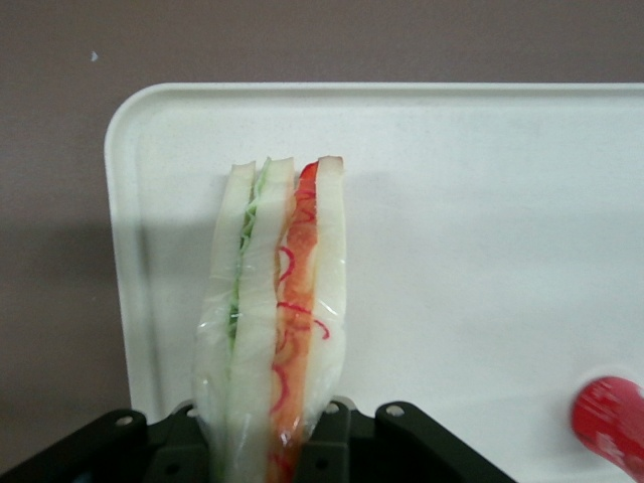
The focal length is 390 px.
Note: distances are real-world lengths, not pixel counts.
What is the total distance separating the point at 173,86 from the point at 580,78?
23.4 cm

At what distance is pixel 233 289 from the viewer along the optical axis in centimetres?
12.3

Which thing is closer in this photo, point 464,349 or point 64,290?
point 64,290

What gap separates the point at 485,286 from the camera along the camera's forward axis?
0.239 meters

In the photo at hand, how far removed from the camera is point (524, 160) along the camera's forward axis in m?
0.234

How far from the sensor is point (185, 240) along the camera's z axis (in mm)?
213

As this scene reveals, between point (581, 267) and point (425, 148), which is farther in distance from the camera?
point (581, 267)

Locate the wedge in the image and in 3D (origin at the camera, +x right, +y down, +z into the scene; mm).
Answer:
(273, 322), at (-15, 22, 113)

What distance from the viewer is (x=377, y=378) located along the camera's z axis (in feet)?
0.775

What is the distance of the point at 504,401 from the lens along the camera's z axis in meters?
0.251

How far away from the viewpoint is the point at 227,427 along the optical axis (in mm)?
99

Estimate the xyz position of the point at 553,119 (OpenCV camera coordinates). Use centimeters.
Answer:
(13.8, -7.7, 23.3)

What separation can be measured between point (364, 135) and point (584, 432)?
0.768 feet

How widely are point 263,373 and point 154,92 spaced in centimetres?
16.3

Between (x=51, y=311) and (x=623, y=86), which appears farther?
(x=623, y=86)

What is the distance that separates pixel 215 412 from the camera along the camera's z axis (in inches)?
4.04

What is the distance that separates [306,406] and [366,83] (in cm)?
17.8

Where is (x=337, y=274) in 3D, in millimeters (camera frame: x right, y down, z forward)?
(4, 9, 127)
